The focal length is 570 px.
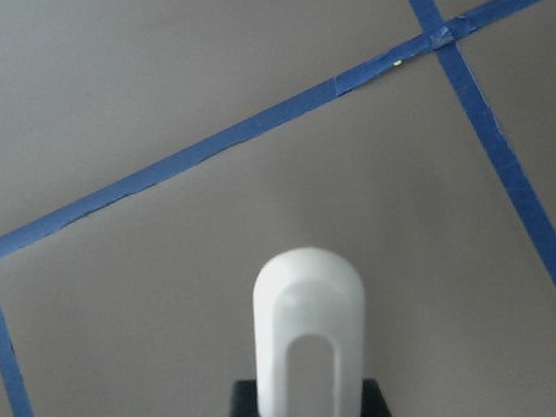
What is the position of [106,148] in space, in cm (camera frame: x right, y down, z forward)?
(-8.4, -2.9, 27.5)

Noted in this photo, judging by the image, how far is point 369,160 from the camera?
0.250 metres

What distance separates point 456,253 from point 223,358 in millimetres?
109

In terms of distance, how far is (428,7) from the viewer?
0.256m

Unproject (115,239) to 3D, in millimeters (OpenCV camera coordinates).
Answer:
(-77, 14, 267)

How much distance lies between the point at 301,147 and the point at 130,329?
114 mm

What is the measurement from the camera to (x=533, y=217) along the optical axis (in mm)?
234

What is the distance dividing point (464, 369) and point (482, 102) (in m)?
0.112

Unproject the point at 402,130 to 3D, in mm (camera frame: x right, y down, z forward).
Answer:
(54, -34, 250)

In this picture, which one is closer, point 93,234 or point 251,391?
point 251,391

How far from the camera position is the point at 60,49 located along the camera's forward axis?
0.948ft

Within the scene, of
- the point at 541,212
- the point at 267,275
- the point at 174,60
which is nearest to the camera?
the point at 267,275

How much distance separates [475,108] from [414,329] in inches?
3.83

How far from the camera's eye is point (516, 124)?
241mm

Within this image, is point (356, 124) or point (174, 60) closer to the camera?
point (356, 124)

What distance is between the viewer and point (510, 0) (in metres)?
0.250

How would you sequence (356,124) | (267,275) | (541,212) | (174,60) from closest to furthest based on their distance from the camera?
(267,275) < (541,212) < (356,124) < (174,60)

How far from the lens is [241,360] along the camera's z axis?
9.72 inches

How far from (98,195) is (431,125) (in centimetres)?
15.8

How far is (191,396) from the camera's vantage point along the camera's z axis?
248 mm

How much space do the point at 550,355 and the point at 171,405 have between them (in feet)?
0.520

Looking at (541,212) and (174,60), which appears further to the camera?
(174,60)

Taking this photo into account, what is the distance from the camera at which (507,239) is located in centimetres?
23.4
